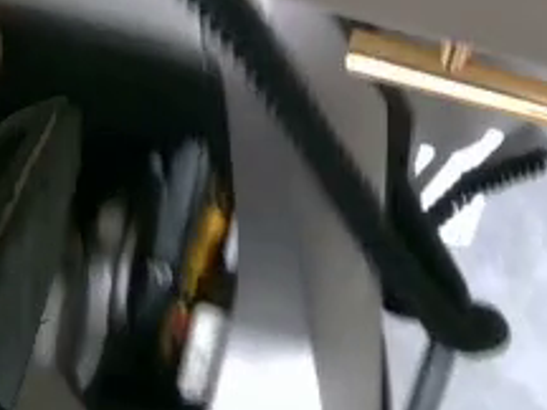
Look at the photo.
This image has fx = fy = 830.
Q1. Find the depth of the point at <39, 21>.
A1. Seen from the camera, the point at <39, 21> lies at a depth of 43.3 centimeters.

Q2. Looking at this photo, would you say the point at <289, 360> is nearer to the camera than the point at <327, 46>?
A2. no

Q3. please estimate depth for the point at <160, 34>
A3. Seen from the camera, the point at <160, 34> lies at a depth of 42.2 centimeters.

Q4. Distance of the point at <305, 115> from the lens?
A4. The distance between the lens and the point at <305, 115> is 41.8 centimeters.

